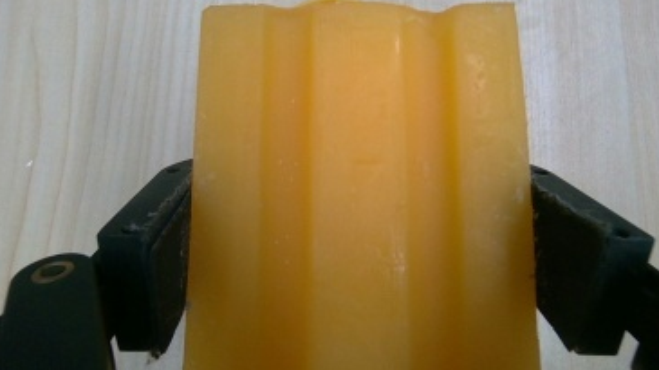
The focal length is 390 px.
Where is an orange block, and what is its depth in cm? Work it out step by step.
Position in the image: (358, 194)
Endpoints: (192, 185), (529, 185)
Apparent size = 529 - 192 = 337 px
Actual size ~ 6.6 cm
Depth = focal length * actual size / apparent size = 390 * 6.6 / 337 = 7.6 cm
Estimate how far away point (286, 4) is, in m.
0.181
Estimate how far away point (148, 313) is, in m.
0.068
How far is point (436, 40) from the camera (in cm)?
7.8
